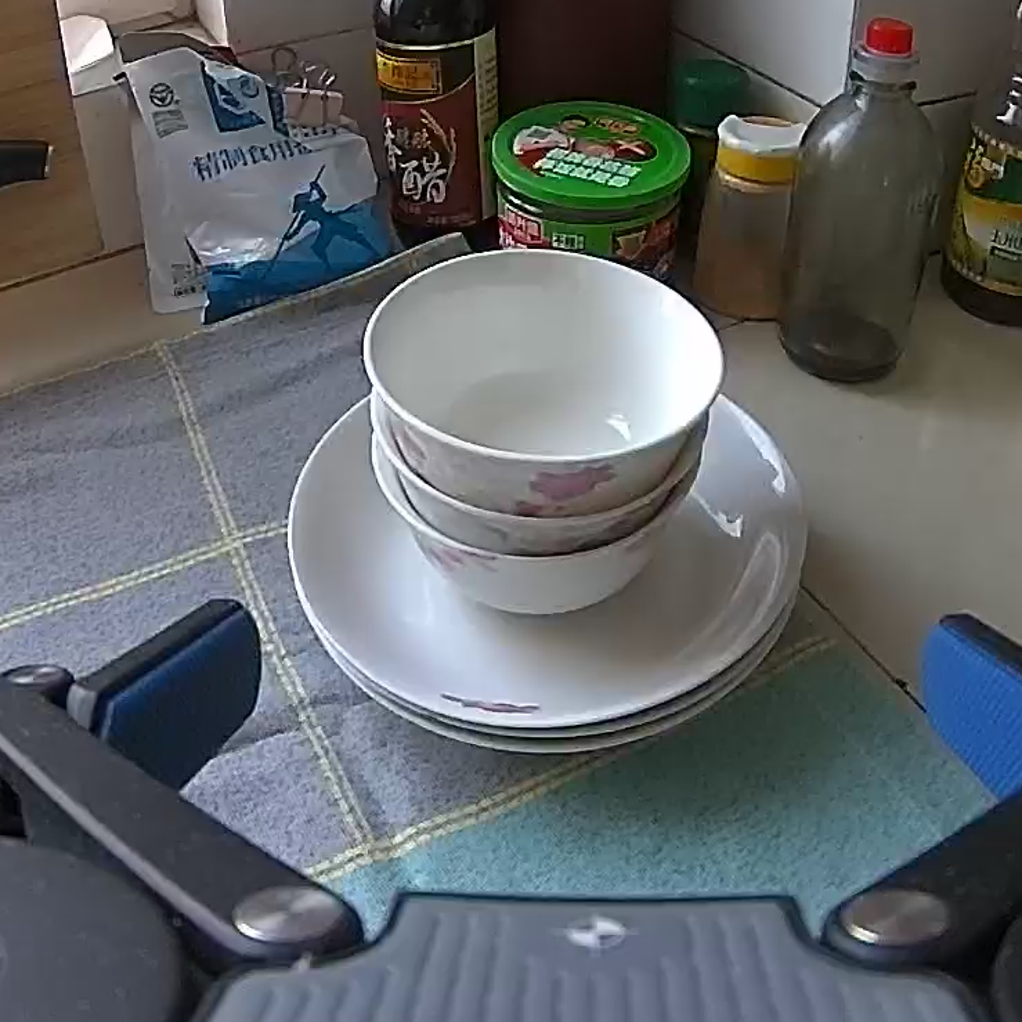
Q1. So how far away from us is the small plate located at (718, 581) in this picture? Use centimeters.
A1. It's 36.6 centimeters away.

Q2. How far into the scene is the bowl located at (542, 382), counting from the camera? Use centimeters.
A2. Estimated at 36.8 centimeters.

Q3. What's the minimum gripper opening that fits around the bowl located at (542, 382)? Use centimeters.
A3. Looks like 11.1 centimeters.

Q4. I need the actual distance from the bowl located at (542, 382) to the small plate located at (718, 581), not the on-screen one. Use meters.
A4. approx 0.096 meters

